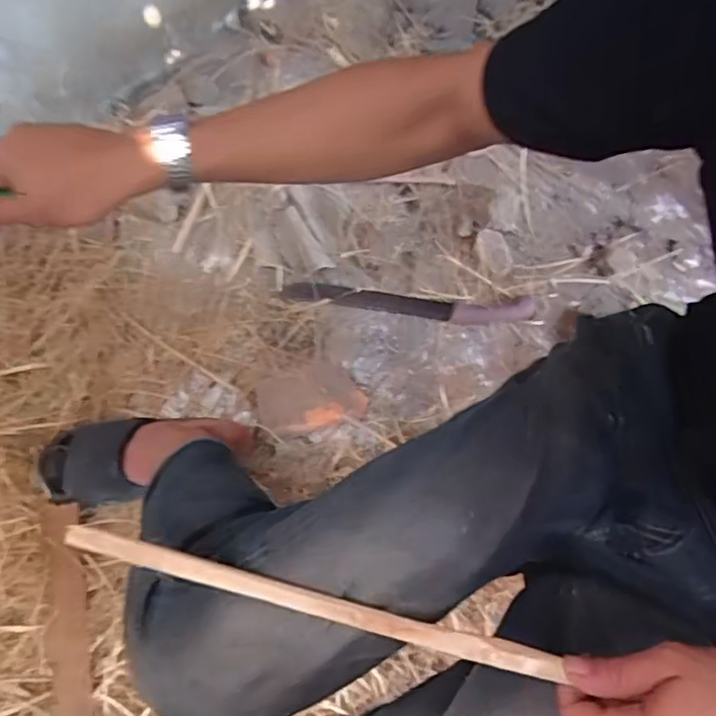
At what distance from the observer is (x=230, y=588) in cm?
36.7

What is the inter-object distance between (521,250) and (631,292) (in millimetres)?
187

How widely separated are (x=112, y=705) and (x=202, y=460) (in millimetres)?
373

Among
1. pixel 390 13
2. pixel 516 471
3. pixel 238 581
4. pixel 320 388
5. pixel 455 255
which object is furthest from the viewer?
pixel 390 13

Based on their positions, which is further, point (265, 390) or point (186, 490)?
point (265, 390)

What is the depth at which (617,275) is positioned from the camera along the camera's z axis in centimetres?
93.6

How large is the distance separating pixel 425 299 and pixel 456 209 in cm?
17.5

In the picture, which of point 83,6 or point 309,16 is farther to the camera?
point 309,16

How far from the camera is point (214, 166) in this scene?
46.1 centimetres

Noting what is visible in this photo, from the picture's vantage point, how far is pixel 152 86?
1198 millimetres

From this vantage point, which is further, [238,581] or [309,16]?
[309,16]

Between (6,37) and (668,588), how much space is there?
118.8 centimetres

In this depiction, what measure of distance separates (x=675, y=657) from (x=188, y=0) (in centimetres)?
125.9

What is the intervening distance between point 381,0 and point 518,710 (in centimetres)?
124.7

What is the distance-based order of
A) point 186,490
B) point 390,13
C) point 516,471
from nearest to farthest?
point 516,471, point 186,490, point 390,13

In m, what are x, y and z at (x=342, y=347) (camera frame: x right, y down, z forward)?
(-0.023, -0.016, 0.931)

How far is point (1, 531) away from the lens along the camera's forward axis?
2.690 feet

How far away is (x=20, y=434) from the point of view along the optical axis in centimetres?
85.8

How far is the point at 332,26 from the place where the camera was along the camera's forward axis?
1.162m

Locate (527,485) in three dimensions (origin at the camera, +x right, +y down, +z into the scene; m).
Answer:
(0.119, 0.090, 0.414)

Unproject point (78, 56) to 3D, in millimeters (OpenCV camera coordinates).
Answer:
(-495, -536, 1075)

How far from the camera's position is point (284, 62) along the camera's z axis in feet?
3.851

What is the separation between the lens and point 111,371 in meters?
0.935
